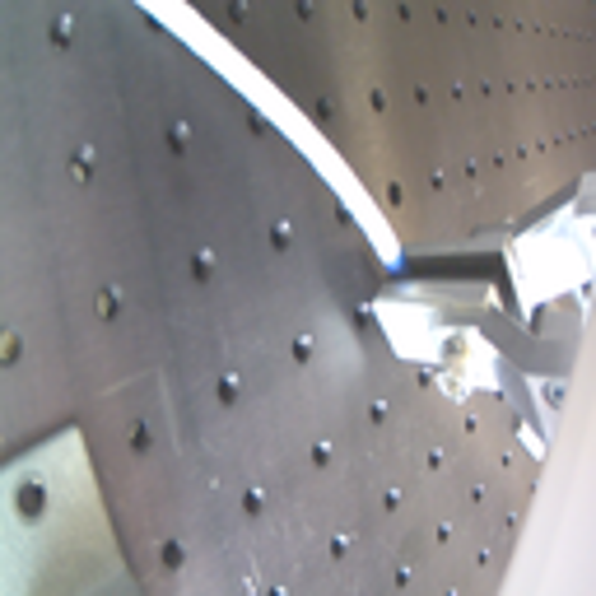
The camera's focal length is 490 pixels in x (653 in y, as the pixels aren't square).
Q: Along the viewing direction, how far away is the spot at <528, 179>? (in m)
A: 0.223 m
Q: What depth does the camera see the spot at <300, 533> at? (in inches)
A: 5.4 in
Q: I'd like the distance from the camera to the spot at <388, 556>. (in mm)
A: 158 mm
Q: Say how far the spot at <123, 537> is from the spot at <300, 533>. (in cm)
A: 5.3 cm
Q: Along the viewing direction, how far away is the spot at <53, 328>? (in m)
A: 0.098 m
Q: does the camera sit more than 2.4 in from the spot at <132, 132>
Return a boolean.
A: true
